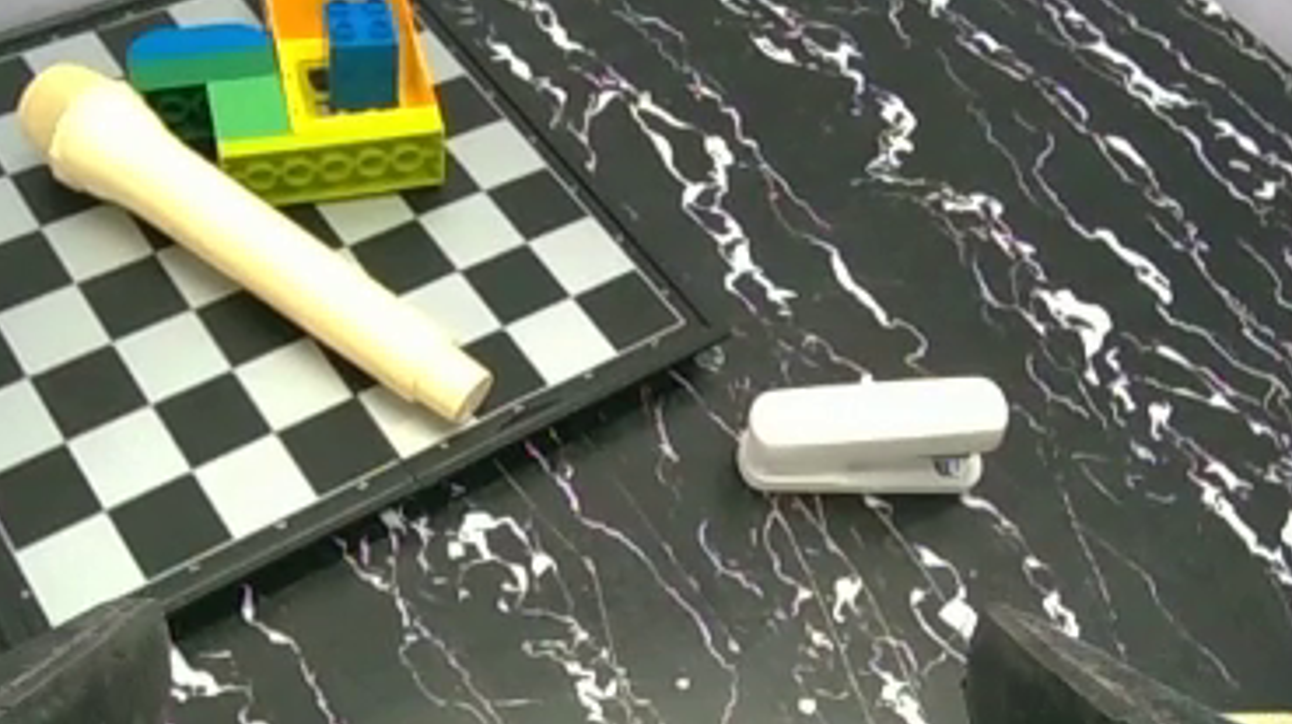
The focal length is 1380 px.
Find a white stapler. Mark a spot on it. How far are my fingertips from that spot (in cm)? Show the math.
Where the fingertips would meet: pixel (566, 637), depth ≈ 14.9 cm
White stapler: pixel (856, 438), depth ≈ 55.2 cm
Ahead = object depth - fingertip depth = 55.2 - 14.9 = 40.3 cm
Right of the fingertips ≈ 11.1 cm
Down from the fingertips ≈ -3.0 cm
Distance = √(ahead² + right² + down²) = √(40.3² + 11.1² + (-3.0)²) = 41.9 cm
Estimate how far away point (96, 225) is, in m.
0.588
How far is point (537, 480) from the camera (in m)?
0.570
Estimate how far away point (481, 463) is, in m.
0.571
